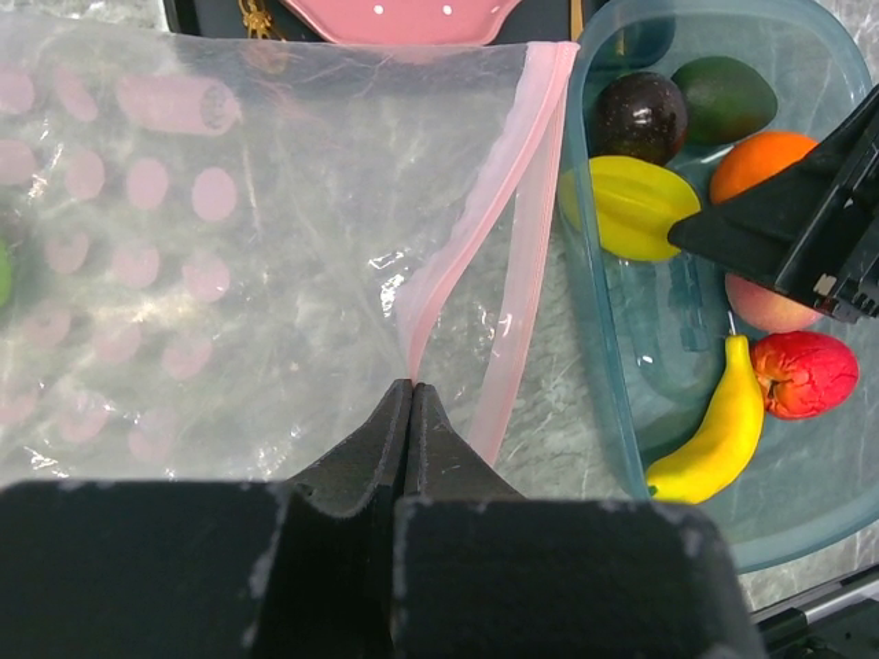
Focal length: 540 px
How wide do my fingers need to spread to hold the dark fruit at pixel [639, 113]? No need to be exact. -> 0.06 m
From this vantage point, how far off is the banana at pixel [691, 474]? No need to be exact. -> 0.33 m
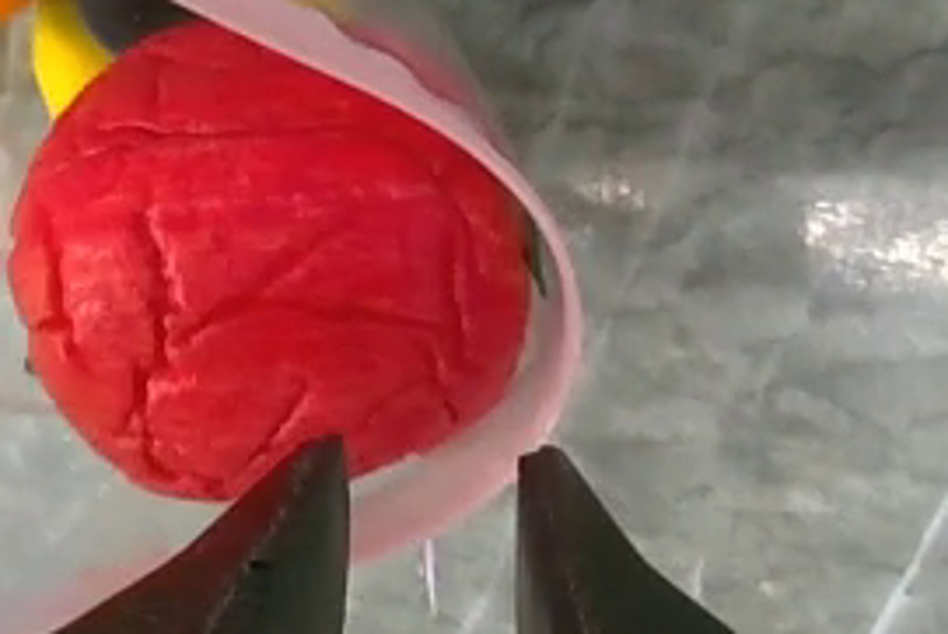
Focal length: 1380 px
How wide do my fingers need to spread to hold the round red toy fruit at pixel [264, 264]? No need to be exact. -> 0.06 m
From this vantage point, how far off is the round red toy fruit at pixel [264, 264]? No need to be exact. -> 0.16 m
